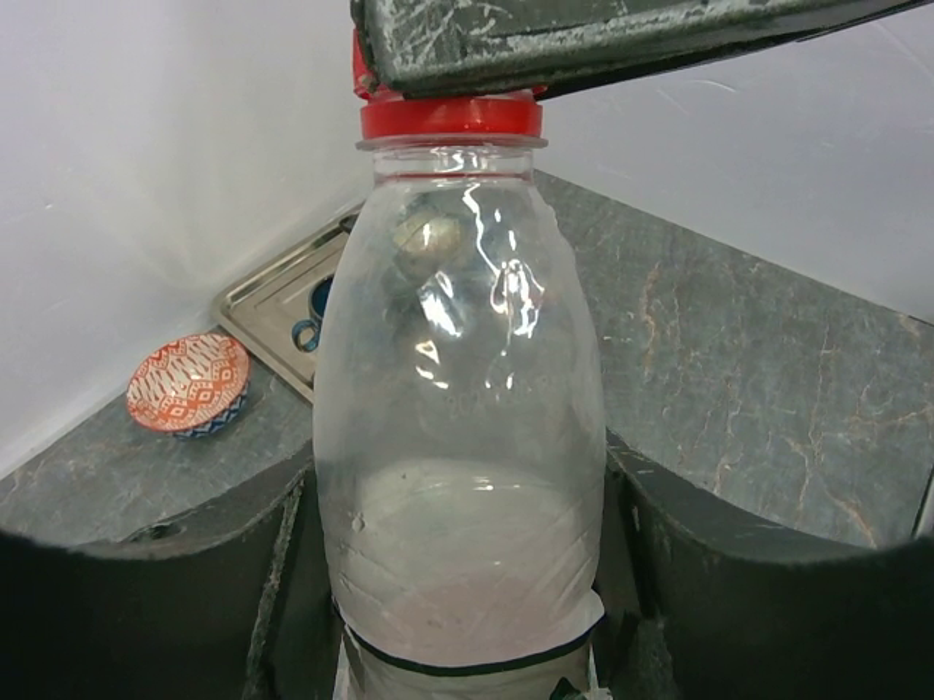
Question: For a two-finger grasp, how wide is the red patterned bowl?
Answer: 118 mm

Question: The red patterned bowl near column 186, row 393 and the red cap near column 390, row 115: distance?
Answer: 585 mm

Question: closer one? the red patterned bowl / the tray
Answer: the red patterned bowl

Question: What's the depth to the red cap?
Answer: 89 mm

